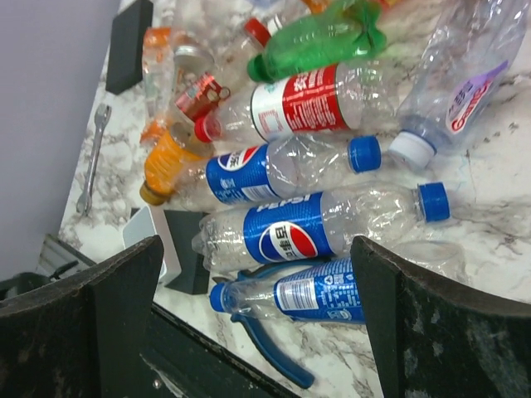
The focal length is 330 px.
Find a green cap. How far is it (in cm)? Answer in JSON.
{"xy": [257, 72], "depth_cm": 37.7}
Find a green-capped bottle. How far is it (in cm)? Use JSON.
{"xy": [342, 33], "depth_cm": 27.7}
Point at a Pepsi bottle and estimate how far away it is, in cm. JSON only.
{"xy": [318, 224], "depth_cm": 26.7}
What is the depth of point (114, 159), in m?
0.589
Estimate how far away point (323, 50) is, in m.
0.293
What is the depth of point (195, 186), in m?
0.366
